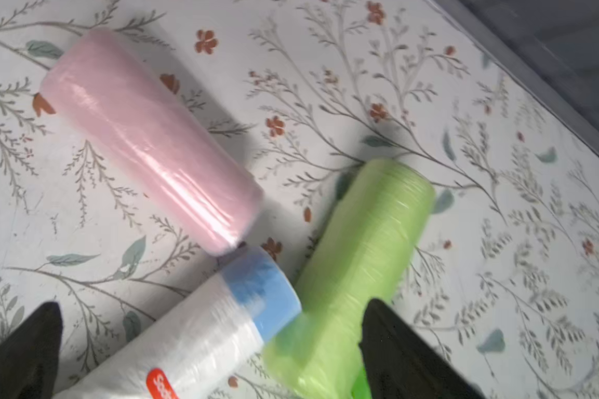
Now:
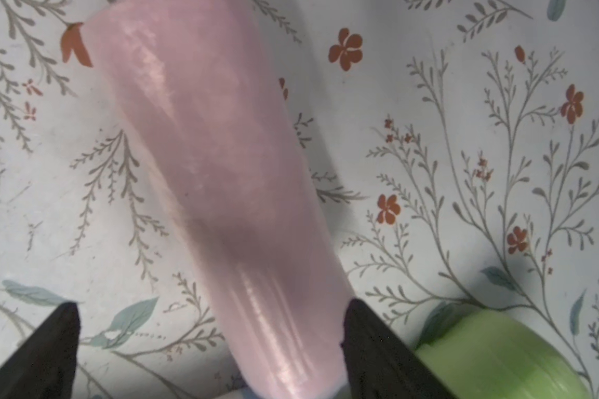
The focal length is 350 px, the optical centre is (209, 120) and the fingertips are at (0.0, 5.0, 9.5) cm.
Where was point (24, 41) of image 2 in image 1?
[12, 114]
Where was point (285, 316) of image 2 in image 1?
[202, 193]
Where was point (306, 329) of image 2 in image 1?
[215, 195]
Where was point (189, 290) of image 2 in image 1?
[164, 223]
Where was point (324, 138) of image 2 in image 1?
[214, 99]
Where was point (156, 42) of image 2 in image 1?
[76, 79]
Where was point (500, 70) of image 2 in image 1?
[313, 12]
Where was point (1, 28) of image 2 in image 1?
out of view
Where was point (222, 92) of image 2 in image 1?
[118, 88]
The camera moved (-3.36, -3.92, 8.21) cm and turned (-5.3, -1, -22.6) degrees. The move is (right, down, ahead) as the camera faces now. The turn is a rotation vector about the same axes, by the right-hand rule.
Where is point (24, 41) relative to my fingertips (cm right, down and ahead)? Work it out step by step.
Match in image 1: (12, 114)
Lens distortion: small, but non-square pixels can throw off triangulation
Depth by eye: about 11.9 cm
Right of the camera: about -6.3 cm
Down from the camera: about -2.5 cm
Offset = (right, down, depth) - fingertips = (-6.3, -2.5, 11.9) - (0.0, 5.0, 9.5) = (-6.3, -7.5, 2.4) cm
Would the fingertips close on that exact spot? no
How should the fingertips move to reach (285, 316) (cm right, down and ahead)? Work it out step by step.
Match in image 1: (202, 193)
Lens distortion: small
Corrected for the turn = (202, 193) rotated by (5.3, 1, 22.6) degrees = (187, 154)
Shift in y = 154 - 316 = -162 px
Pixels from centre = 154 - 120 = 34 px
Depth = (focal length * move down - pixels from centre * move ahead) / shift = (350 * (-3.92) - 34 * 8.21) / (-162) = (-1372 - 279.14) / (-162) = -1651.14 / (-162) = 10.2 cm
Right of the camera: about 2.2 cm
Down from the camera: about 5.4 cm
Offset = (right, down, depth) - fingertips = (2.2, 5.4, 10.2) - (0.0, 5.0, 9.5) = (2.2, 0.4, 0.7) cm
Would the fingertips close on that exact spot? maybe
